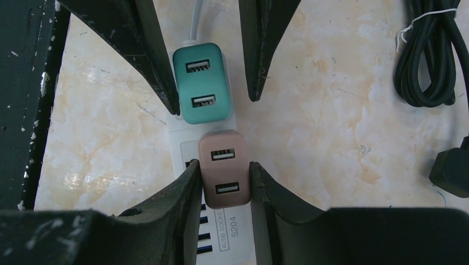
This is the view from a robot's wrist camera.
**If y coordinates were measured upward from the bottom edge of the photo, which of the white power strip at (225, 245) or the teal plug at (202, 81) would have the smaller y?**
the white power strip

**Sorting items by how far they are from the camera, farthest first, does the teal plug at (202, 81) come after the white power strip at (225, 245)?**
yes

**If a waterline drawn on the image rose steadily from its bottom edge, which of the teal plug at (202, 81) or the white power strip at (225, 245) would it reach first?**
the white power strip

